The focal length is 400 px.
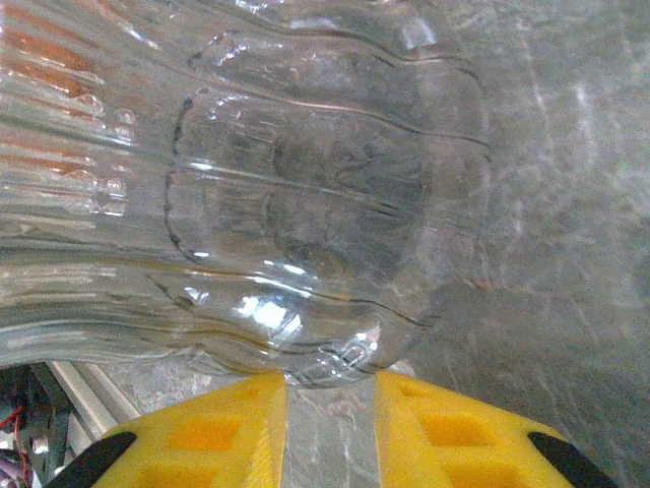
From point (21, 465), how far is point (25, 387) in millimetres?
73

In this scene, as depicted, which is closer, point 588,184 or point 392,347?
point 588,184

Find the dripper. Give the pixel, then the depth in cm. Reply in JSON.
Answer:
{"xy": [304, 202], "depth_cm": 12.3}

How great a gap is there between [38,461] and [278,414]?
1.115 ft

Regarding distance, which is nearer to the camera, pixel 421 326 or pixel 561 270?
pixel 561 270

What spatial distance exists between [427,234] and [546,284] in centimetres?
3.1

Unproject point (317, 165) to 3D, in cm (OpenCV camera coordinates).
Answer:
(-0.4, -2.3, 12.1)

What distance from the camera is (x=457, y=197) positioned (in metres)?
0.099

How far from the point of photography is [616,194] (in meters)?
0.078

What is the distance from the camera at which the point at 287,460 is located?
13.6 centimetres

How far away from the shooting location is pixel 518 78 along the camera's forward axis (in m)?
0.091

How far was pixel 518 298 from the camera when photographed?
0.089 m

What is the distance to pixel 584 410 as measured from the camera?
8.0 cm

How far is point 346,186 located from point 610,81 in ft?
0.215

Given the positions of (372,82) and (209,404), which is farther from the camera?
(372,82)

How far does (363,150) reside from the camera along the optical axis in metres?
0.113

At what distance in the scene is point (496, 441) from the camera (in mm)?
62

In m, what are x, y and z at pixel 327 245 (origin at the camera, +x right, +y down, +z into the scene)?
(0.000, 0.001, 0.118)
